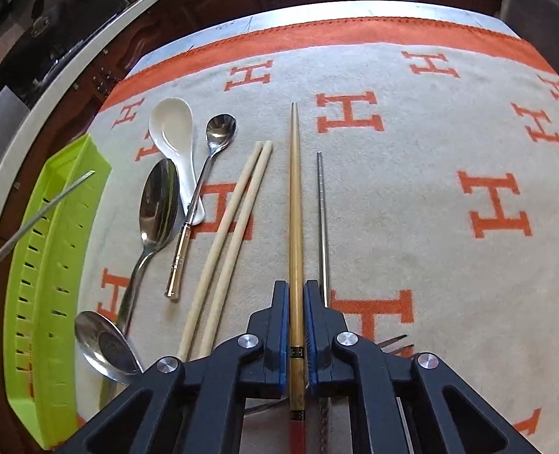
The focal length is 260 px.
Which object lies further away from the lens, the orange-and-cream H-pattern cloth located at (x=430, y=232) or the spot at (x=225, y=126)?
The spot at (x=225, y=126).
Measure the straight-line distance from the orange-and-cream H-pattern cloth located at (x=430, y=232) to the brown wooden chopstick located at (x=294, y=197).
8.1 centimetres.
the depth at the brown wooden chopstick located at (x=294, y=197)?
15.3 centimetres.
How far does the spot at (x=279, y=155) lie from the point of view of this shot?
17.2 centimetres.
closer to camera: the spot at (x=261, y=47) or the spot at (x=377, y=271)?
The spot at (x=377, y=271).
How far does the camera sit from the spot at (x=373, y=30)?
21.7 centimetres.
